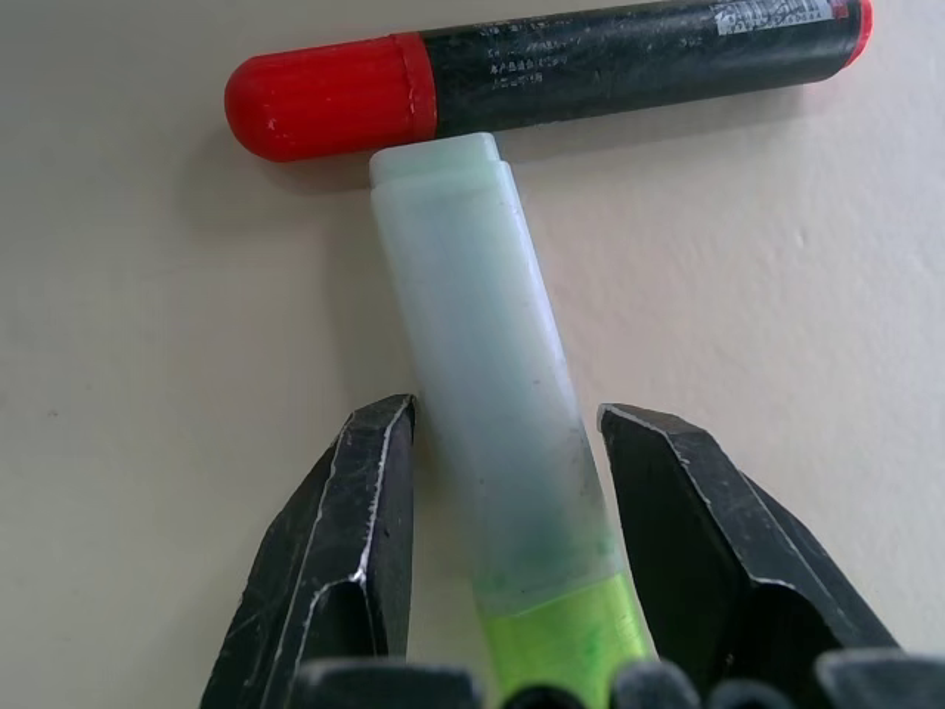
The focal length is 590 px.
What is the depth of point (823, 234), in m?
0.123
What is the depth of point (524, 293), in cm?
9.3
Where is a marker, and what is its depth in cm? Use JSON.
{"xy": [547, 74], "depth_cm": 10.0}
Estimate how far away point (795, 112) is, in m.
0.123
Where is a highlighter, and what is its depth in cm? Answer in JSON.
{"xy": [502, 430], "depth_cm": 9.1}
